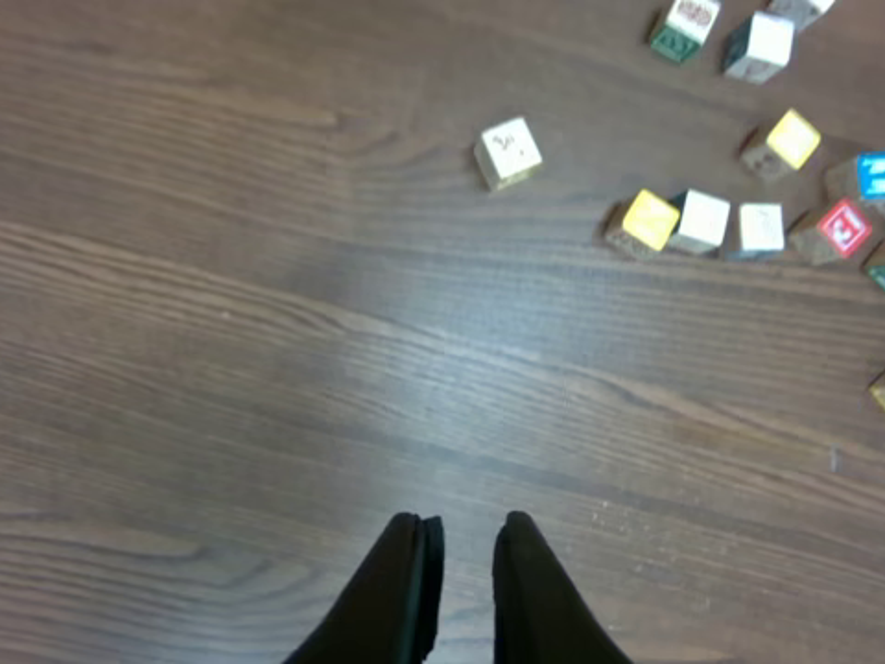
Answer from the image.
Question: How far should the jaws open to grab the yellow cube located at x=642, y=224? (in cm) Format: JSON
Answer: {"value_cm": 3.6}

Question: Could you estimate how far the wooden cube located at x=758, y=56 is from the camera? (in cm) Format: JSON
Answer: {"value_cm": 40.1}

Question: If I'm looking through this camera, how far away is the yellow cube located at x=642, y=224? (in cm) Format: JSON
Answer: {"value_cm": 38.0}

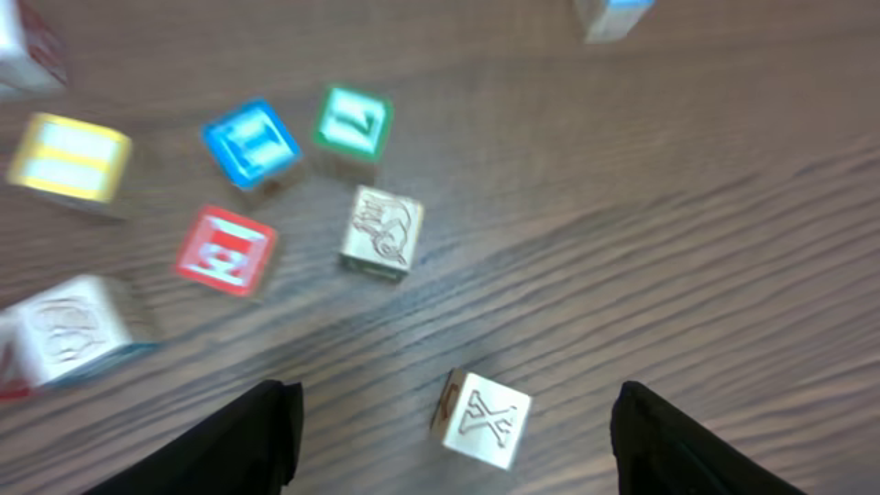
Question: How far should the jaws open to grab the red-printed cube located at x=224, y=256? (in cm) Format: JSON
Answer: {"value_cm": 3.2}

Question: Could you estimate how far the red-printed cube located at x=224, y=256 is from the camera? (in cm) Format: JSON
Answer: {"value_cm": 17.6}

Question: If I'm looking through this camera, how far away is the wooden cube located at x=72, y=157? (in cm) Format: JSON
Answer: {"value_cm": 17.2}

